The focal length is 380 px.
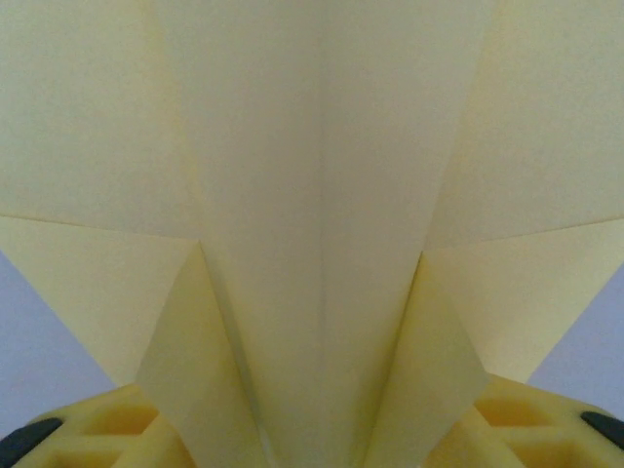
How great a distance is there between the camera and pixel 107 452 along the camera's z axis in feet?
0.189

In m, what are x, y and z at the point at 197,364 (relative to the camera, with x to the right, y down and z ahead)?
(-0.022, 0.025, 0.073)

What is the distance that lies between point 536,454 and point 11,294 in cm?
11.4

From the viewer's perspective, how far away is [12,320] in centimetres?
9.1

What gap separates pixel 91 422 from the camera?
6.4 centimetres

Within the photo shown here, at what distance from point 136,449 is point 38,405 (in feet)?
0.185

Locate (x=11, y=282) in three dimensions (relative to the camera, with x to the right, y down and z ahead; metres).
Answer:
(-0.073, 0.012, 0.091)

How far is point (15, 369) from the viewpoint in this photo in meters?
0.091

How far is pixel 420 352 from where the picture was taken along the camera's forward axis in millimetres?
77

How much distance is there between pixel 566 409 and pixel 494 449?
20 mm

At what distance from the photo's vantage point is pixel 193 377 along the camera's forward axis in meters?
0.071

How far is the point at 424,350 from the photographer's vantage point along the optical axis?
76mm

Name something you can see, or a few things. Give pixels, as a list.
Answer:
- paper plane (312, 245)

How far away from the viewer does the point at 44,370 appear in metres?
0.091

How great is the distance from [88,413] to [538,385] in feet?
0.320
